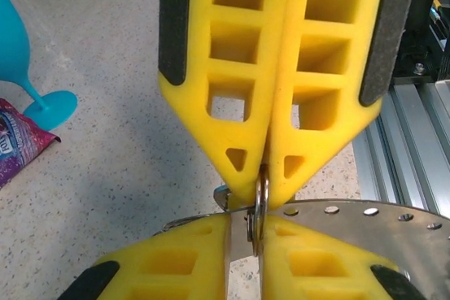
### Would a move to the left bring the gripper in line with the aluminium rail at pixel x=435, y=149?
Nope.

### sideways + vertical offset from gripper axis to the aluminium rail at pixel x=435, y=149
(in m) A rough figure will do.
0.17 right; 0.08 down

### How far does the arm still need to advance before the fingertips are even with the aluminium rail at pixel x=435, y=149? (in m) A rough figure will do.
0.18

